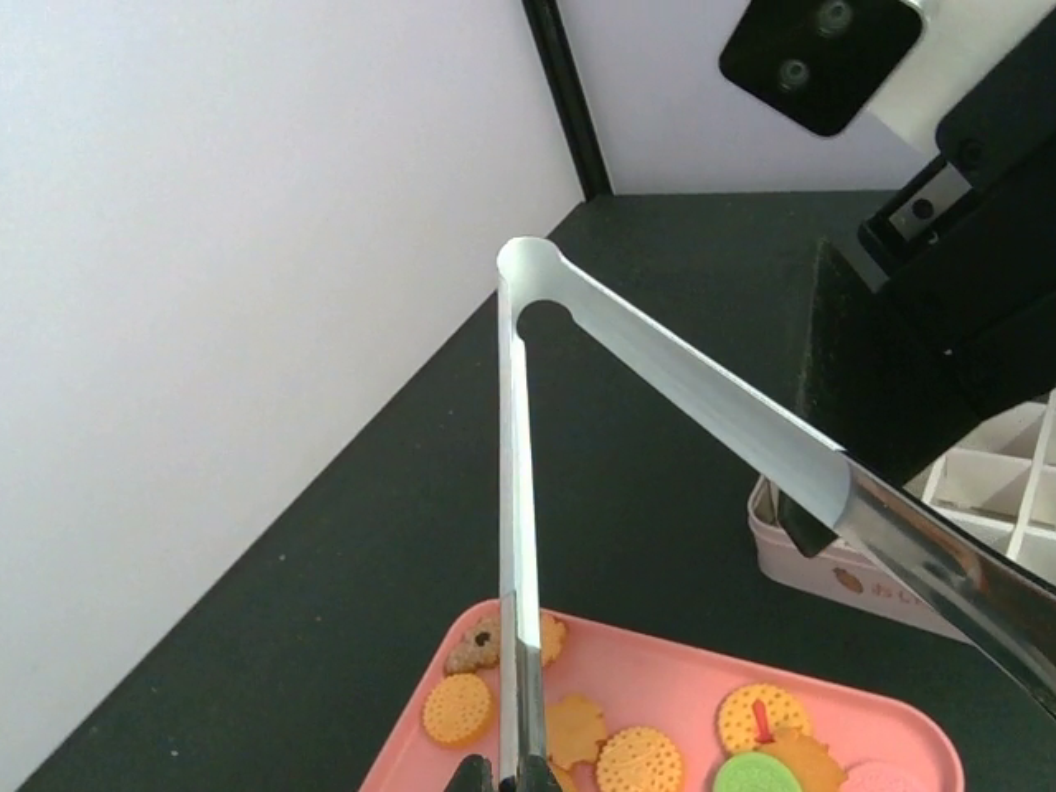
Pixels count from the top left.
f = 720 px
Prompt: What's the camera's distance to the orange cookie near (x=457, y=710)?
Response: Roughly 45.1 cm.

Prompt: What's the minimum gripper opening that fits around the orange cookie near (x=457, y=710)?
Response: Roughly 4.7 cm.

Prompt: Need depth of the white compartment box near (x=1037, y=479) from the camera.
Response: Roughly 38.6 cm.

Prompt: What depth would a depth sensor at the camera report for the pink tray near (x=657, y=683)?
Response: Roughly 42.7 cm.

